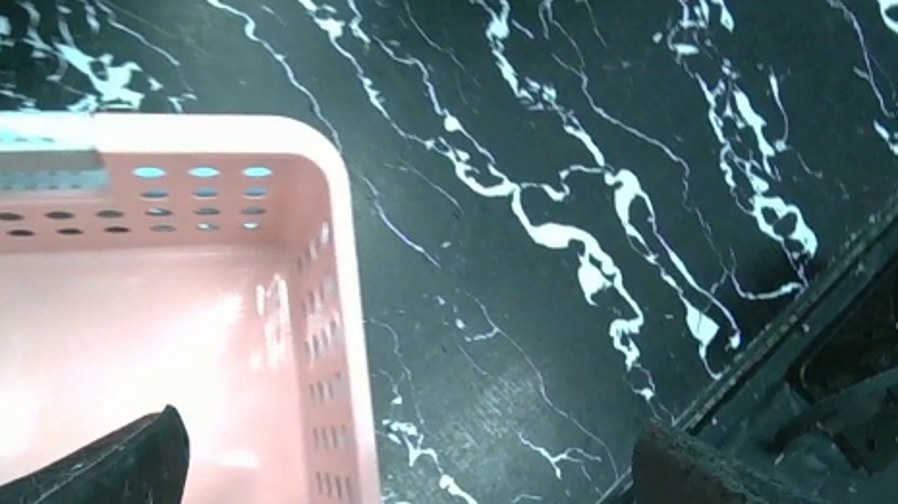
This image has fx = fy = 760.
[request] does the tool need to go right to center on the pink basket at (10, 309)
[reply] No.
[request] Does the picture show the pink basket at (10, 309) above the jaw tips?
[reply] Yes.
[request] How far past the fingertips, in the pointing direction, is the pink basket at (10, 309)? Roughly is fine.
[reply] About 9 cm.
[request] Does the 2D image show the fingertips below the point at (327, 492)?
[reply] No.
